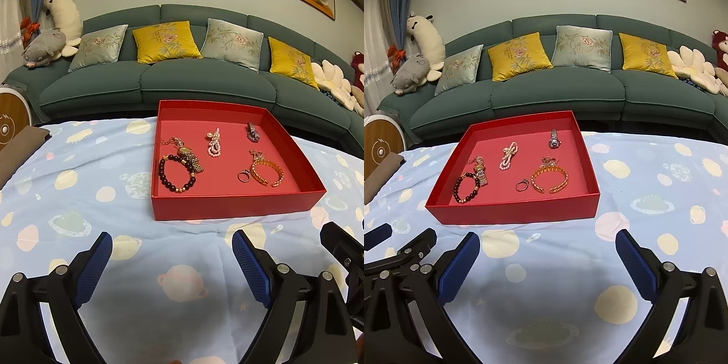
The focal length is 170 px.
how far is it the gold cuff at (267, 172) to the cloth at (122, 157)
around 247mm

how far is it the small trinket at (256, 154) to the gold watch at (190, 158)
around 129mm

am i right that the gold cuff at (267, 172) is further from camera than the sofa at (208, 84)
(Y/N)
N

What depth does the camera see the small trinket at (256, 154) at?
around 299mm

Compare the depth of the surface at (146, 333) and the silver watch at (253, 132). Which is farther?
the silver watch at (253, 132)

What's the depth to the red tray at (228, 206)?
around 186mm

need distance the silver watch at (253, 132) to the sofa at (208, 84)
around 550mm

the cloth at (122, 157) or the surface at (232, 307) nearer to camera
the surface at (232, 307)

